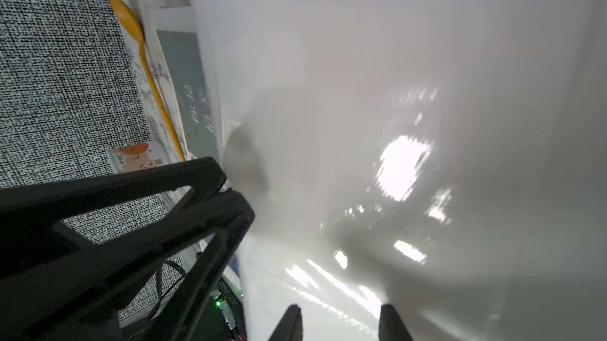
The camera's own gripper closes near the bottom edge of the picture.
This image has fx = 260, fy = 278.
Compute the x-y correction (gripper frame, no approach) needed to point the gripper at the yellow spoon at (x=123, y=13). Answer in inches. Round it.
9 in left; 4 in up
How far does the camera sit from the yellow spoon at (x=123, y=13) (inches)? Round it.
11 in
